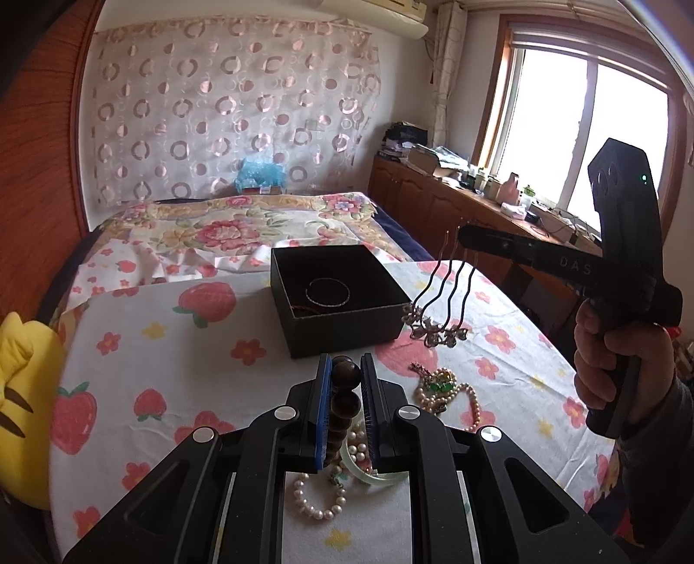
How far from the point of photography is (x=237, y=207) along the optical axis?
1.198m

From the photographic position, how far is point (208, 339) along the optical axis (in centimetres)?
25.6

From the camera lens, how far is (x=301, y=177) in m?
1.999

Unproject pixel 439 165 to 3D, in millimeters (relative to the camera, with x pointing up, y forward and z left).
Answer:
(868, 1570, -621)

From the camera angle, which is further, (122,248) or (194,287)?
(122,248)

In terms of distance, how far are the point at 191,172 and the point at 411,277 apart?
1.911 metres

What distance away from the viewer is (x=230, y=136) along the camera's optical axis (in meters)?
1.568

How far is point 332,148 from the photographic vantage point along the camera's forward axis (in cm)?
192.5

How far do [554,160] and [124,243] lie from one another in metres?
2.412

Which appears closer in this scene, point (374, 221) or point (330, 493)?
point (330, 493)

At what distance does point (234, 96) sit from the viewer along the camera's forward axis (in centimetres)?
137.6

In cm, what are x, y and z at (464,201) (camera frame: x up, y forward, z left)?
(56.4, 143.6, -71.4)

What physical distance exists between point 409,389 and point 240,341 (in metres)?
0.184

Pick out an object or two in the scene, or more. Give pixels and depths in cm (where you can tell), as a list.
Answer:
- cloth (174, 373): 21.4 cm
- yellow plush toy (21, 413)
- metal hair comb (433, 336)
- dark wooden bead bracelet (345, 396)
- thin silver bangle (328, 291)

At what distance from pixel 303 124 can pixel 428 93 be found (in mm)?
1166

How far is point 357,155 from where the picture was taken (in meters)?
2.061

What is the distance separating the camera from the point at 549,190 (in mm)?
1326

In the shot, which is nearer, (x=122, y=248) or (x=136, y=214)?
(x=122, y=248)
